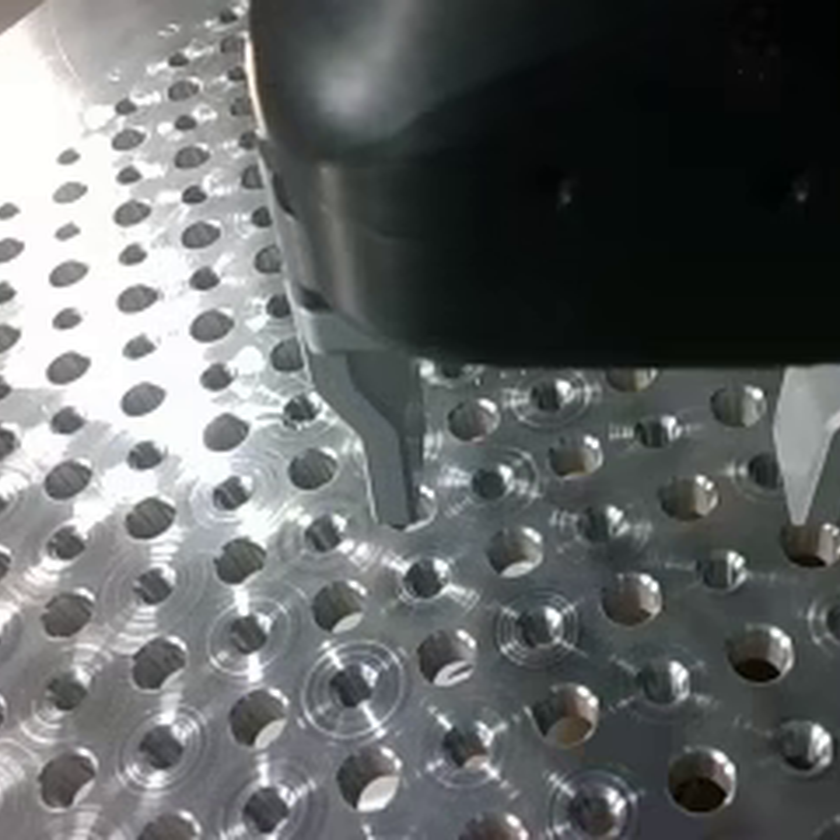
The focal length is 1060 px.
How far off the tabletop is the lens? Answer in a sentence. The lens's height over the tabletop is 0.140 m.
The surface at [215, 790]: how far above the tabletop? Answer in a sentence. Relative to the tabletop, the height of the surface at [215, 790] is 0.000 m.
